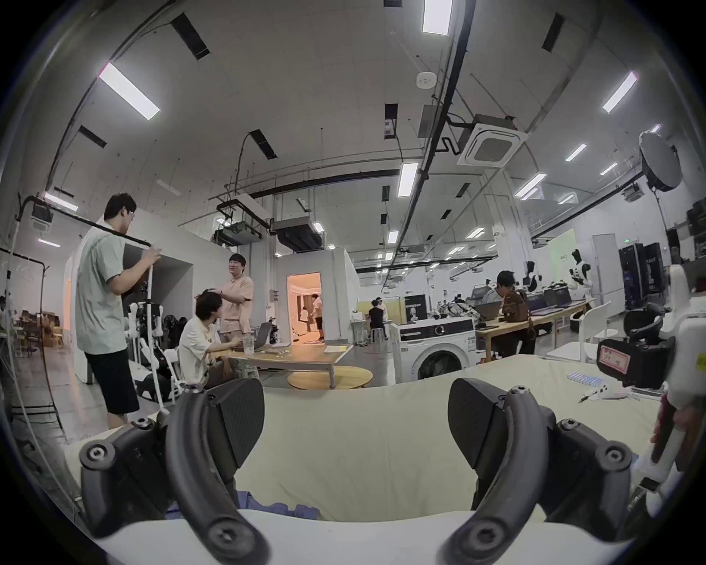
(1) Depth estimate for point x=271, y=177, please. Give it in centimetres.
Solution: About 539.9 centimetres.
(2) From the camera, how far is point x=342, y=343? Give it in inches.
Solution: About 242.5 inches.
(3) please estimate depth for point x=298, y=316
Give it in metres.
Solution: About 6.543 metres.
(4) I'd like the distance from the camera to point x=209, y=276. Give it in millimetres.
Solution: About 4487 millimetres.
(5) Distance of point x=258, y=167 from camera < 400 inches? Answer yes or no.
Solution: Yes.
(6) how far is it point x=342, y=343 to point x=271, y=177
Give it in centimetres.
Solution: About 540.2 centimetres.
